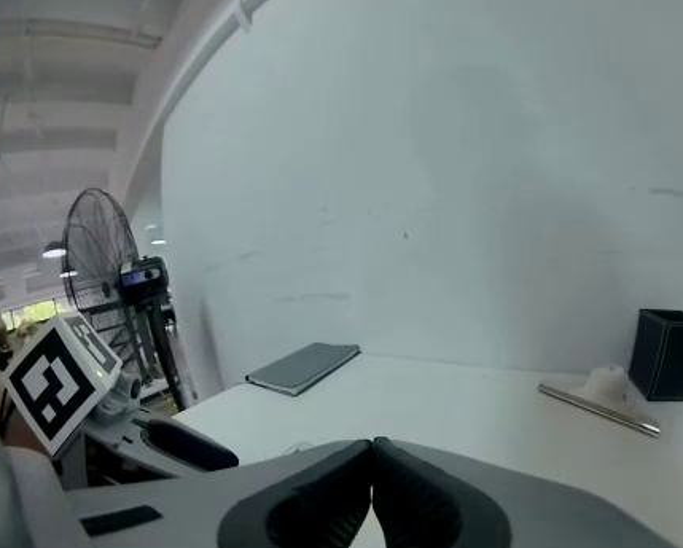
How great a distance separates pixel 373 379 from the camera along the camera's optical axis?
426 millimetres

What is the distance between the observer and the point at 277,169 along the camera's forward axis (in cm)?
71.7

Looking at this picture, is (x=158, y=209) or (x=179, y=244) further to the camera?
(x=158, y=209)

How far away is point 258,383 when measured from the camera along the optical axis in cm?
45.8

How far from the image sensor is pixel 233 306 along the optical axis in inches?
37.42

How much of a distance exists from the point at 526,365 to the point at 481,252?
22.6 centimetres

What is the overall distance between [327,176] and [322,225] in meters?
0.124

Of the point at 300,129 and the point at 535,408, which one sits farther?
the point at 300,129

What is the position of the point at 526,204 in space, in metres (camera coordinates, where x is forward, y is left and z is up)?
(0.340, -0.305, 0.129)

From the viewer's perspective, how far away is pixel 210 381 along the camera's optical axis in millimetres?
1272

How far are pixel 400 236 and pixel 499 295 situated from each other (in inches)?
8.85

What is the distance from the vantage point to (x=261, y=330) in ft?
2.747

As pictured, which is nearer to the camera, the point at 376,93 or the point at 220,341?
the point at 376,93

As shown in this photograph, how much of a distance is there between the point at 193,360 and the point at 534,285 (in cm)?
179.2

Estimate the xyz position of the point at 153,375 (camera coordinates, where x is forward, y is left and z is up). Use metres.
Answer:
(2.447, 2.363, -1.138)

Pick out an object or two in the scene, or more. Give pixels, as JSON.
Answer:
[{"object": "fan", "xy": [97, 254]}]

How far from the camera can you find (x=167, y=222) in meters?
1.460

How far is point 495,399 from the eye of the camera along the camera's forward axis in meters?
0.291
